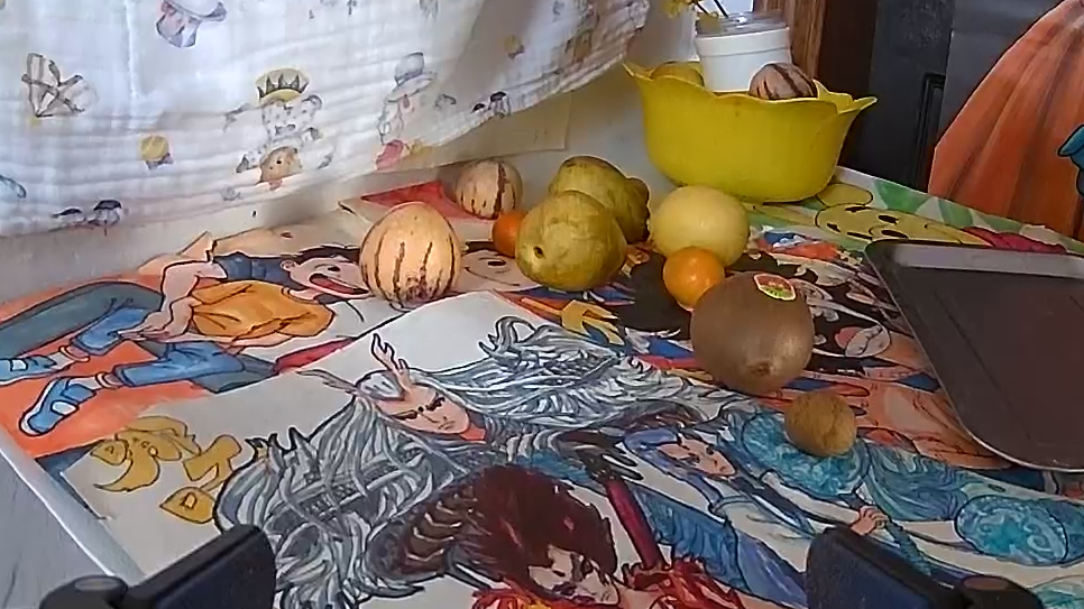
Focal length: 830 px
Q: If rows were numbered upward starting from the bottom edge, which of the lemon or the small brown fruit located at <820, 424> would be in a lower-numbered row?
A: The small brown fruit.
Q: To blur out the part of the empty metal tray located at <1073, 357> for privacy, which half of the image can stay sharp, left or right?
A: Left.
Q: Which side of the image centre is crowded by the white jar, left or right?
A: Right.
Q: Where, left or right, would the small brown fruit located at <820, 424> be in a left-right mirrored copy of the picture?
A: Left.
